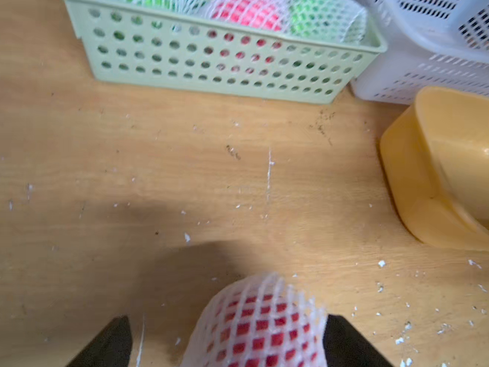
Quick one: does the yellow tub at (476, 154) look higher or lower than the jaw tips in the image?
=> The yellow tub at (476, 154) is higher in the image.
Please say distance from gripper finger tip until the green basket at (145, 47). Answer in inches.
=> Looks like 8.2 inches.
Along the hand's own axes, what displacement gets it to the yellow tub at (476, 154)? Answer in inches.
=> The gripper should go 13.5 inches right, 1.1 inches down and 10.2 inches forward.
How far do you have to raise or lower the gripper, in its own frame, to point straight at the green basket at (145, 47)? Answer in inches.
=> Go 3.6 inches up.
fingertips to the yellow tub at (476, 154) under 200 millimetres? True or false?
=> False.
